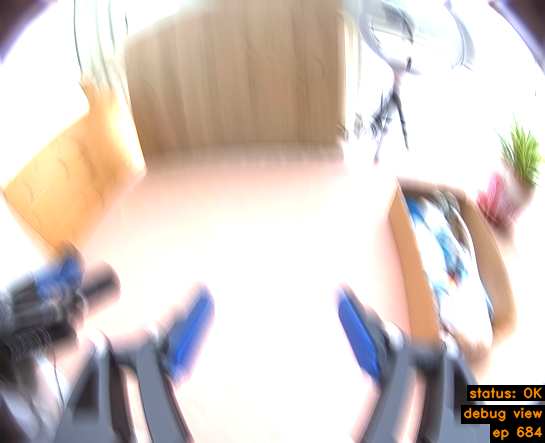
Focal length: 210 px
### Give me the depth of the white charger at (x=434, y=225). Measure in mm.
It's about 231 mm away.

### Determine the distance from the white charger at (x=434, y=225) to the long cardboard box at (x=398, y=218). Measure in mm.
Close to 59 mm.

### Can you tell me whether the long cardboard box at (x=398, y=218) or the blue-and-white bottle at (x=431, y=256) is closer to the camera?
The closer one is the blue-and-white bottle.

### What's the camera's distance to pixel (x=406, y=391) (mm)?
Somewhere near 41 mm.

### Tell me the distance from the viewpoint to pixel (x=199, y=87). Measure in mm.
That's 379 mm.

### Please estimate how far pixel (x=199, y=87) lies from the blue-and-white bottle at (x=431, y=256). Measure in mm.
~554 mm

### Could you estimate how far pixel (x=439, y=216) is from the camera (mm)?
Its depth is about 241 mm.

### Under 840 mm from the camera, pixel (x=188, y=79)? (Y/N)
Y

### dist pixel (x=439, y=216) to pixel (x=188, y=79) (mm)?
I'd say 577 mm.

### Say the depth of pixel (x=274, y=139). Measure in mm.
Looks like 461 mm.

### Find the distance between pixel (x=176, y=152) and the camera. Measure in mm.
Pixel (x=176, y=152) sits about 498 mm away.

